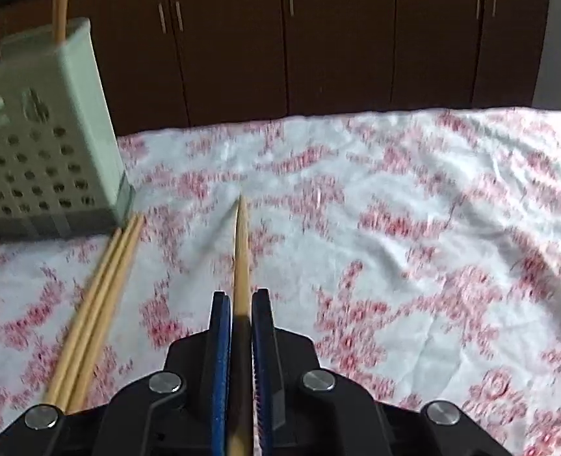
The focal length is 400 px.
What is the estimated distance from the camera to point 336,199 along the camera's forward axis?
293 mm

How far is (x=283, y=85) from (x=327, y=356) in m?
1.315

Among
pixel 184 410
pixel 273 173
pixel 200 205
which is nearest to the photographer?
pixel 184 410

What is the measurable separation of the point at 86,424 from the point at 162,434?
1.6cm

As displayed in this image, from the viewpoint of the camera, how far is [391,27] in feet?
4.141

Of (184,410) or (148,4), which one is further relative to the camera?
(148,4)

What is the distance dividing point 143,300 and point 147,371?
5.0cm

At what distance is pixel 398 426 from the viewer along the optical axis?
69mm

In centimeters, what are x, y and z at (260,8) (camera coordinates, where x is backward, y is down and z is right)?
(-117.8, -71.6, -5.2)

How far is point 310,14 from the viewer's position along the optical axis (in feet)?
3.966

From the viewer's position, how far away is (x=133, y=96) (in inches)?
52.13

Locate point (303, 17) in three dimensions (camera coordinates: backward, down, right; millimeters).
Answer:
(-1212, -700, 89)

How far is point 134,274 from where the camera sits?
24.1 centimetres

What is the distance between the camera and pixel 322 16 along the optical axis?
121.7 cm

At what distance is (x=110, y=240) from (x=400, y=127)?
0.279 m

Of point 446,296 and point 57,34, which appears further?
point 446,296

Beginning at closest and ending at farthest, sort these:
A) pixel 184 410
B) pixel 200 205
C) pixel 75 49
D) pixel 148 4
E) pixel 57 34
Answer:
pixel 184 410
pixel 57 34
pixel 75 49
pixel 200 205
pixel 148 4

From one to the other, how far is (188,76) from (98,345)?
50.30 inches

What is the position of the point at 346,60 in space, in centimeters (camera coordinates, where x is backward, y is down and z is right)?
(-133.8, -59.2, 24.5)

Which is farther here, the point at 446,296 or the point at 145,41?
the point at 145,41

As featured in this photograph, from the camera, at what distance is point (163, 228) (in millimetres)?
273

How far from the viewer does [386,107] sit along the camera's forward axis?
148.4 cm

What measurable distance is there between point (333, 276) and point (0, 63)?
231 mm
